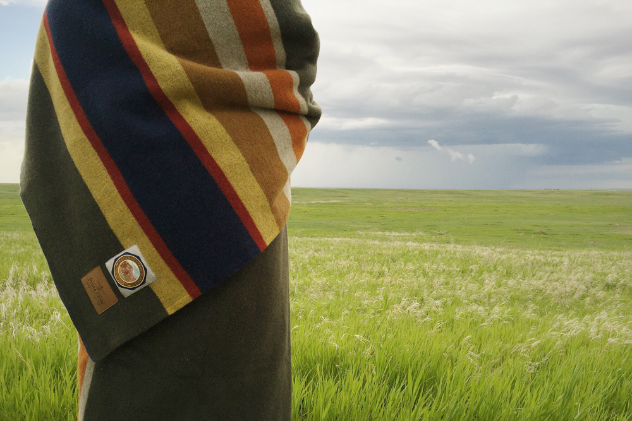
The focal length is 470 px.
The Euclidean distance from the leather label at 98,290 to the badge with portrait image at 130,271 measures 74 mm.
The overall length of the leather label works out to 76 mm.
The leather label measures 43 mm across.
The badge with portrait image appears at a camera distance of 848 mm.
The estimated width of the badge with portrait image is 75 mm.
